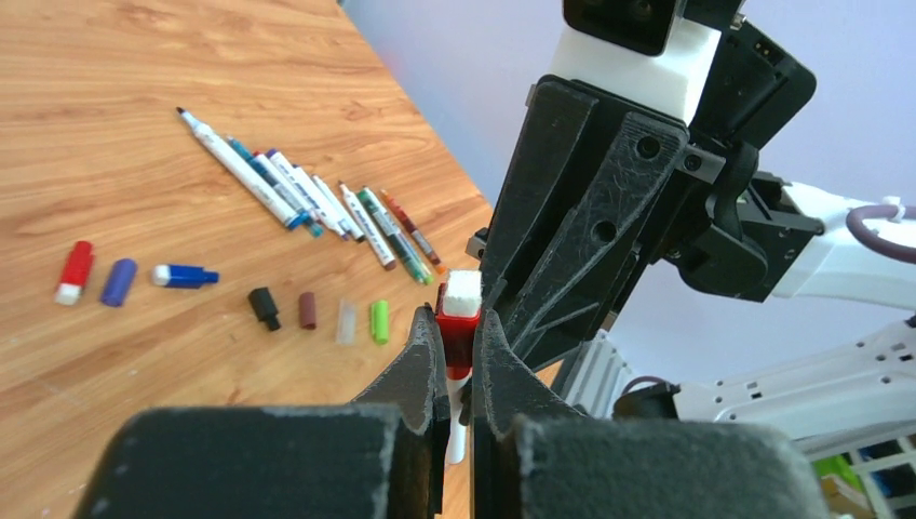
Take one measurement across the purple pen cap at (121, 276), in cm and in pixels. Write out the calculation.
Actual size ≈ 3.2 cm
Endpoints: (110, 305), (128, 258)
Size in pixels = √((128 - 110)² + (305 - 258)²) = 50 px
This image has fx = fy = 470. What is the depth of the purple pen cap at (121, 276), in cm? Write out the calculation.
Distance = focal length · actual size / size in pixels = 470 · 3.2 / 50 = 30.1 cm
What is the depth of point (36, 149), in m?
0.304
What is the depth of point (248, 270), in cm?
36.8
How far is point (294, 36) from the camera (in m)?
0.598
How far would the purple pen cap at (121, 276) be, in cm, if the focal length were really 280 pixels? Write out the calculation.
Distance = focal length · actual size / size in pixels = 280 · 3.2 / 50 = 17.9 cm
